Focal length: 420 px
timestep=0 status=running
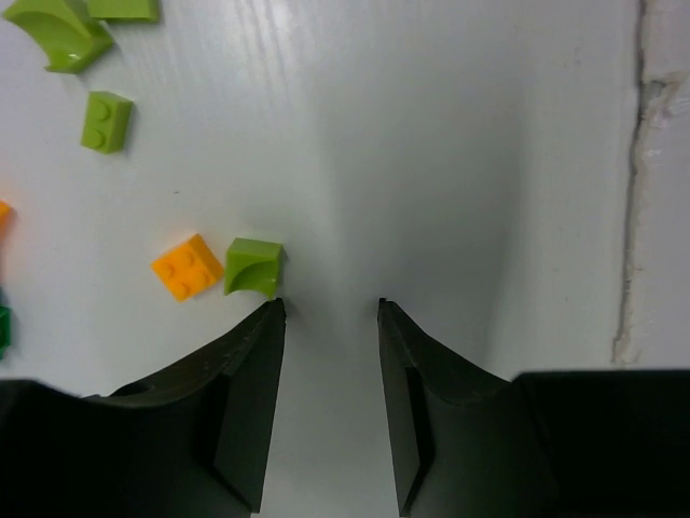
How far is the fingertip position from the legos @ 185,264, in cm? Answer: About 5.0 centimetres.
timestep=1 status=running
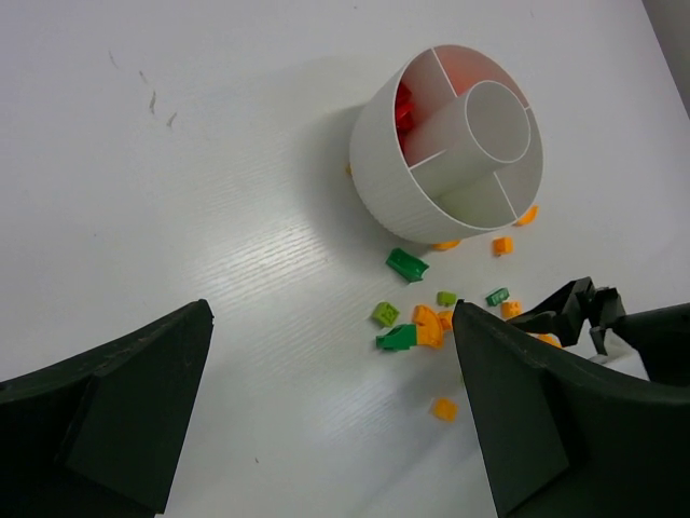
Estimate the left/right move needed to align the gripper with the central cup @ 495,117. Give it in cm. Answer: Right 12.3 centimetres.
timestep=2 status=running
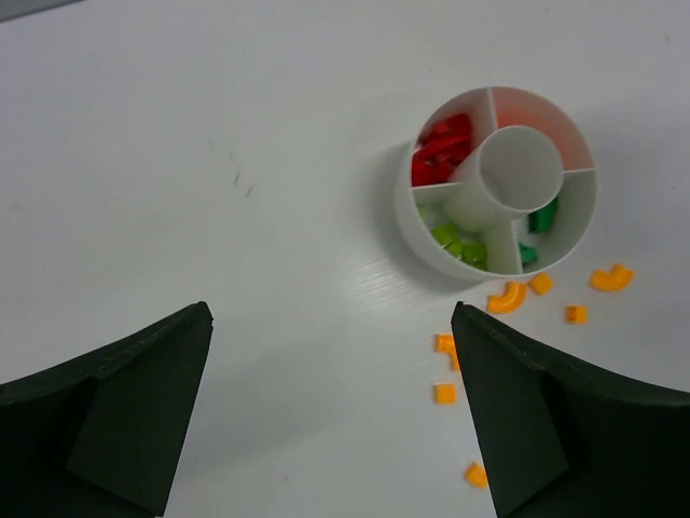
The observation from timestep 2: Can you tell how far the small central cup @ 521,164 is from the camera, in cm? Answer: About 32.5 centimetres.
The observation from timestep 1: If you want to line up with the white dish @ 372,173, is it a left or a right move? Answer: Right.
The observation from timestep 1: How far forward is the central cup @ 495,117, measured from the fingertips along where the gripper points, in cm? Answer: About 21.4 centimetres.
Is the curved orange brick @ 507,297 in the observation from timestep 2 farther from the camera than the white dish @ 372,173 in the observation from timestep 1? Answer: Yes.
